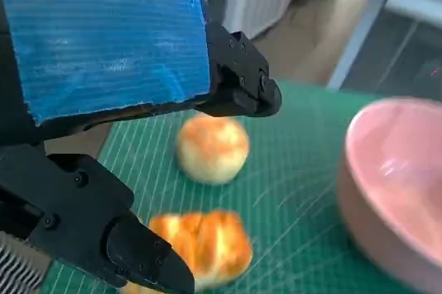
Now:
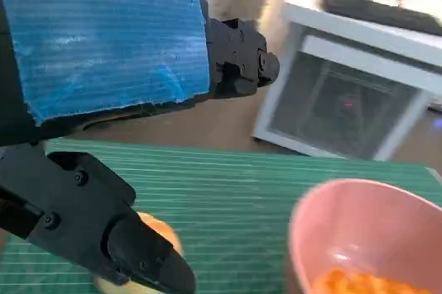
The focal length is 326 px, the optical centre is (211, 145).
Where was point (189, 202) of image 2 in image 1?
[259, 127]
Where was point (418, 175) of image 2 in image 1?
out of view
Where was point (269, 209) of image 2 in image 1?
[332, 142]
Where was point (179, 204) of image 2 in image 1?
[249, 127]
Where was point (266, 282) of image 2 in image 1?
[321, 197]
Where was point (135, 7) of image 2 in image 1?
on the gripper
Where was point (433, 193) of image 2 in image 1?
out of view
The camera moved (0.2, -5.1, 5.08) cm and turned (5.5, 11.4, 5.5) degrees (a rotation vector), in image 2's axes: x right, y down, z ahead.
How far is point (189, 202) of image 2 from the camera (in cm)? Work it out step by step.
Match in image 1: (259, 127)
Lens distortion: small
With the camera's turn undone = (259, 127) rotated by (-5.5, -11.4, -5.5) degrees = (193, 157)
Disparity in y = 157 - 202 = -45 px
Pixels from centre = 157 - 145 = 12 px
Depth = (focal length * move down - pixels from centre * move ahead) / disparity = (326 * (-5.1) - 12 * 5.08) / (-45) = (-1662.6 - 60.96) / (-45) = -1723.56 / (-45) = 38.3 cm
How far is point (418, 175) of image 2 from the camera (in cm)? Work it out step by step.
Match in image 1: out of view, so can't triangulate
Depth ~ 50.7 cm
